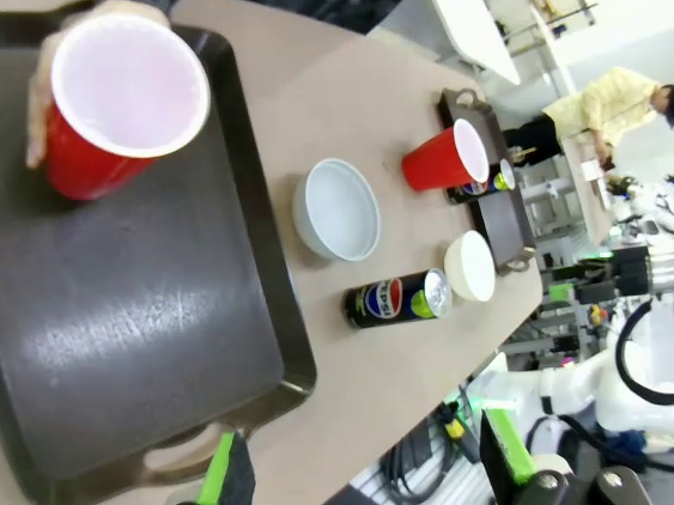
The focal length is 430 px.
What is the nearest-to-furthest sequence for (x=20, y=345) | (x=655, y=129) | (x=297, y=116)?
(x=20, y=345), (x=297, y=116), (x=655, y=129)

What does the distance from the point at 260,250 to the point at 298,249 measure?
58mm

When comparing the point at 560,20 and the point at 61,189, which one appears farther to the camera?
the point at 560,20

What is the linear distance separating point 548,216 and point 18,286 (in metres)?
2.662

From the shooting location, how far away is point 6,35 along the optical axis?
251mm

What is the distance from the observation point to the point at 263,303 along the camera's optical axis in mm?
428

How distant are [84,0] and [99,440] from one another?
394 millimetres

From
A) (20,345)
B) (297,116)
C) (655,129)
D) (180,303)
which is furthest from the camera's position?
(655,129)

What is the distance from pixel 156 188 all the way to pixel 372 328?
31.1cm

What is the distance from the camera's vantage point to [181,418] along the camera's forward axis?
0.338 meters

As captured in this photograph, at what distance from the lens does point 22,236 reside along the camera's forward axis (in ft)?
0.859

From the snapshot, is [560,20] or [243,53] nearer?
[243,53]

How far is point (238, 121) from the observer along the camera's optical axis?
41.3cm

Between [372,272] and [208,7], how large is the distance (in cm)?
39.5

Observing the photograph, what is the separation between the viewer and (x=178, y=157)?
388mm

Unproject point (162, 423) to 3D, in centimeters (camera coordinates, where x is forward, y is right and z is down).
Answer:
(32.3, -14.6, 14.1)

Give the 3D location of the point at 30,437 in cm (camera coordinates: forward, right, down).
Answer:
(23.6, -22.0, 13.1)

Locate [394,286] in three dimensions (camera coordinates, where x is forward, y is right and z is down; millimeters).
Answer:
(453, 60, 36)

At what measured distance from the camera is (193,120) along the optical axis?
0.246 m

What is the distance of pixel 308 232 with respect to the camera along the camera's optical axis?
446mm

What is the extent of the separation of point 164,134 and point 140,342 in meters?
0.172

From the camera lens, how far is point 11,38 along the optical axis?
25.6 centimetres
